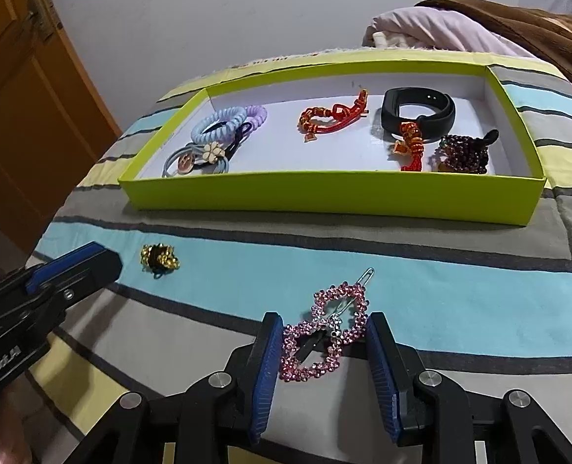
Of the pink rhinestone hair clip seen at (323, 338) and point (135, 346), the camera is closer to the pink rhinestone hair clip seen at (323, 338).
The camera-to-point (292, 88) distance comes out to 267 millimeters.
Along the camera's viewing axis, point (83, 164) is 962 millimeters out.
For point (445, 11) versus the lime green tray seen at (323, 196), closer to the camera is the lime green tray seen at (323, 196).
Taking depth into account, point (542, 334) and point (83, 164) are 1291 millimeters apart.
